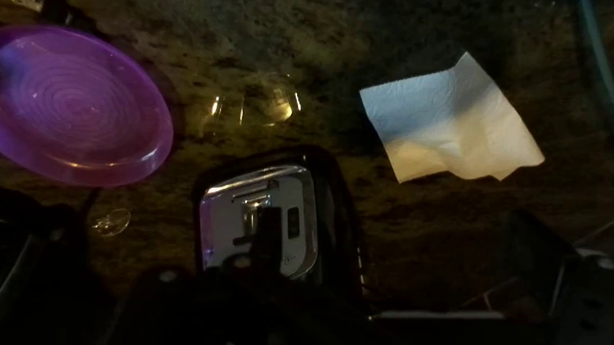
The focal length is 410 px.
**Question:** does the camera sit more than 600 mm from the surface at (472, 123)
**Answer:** no

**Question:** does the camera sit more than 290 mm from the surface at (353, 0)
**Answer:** yes

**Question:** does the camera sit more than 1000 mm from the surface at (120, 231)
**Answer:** no

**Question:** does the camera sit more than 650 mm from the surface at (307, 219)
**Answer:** no

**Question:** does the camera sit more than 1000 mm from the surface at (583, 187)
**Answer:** no

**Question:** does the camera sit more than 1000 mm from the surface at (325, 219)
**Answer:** no

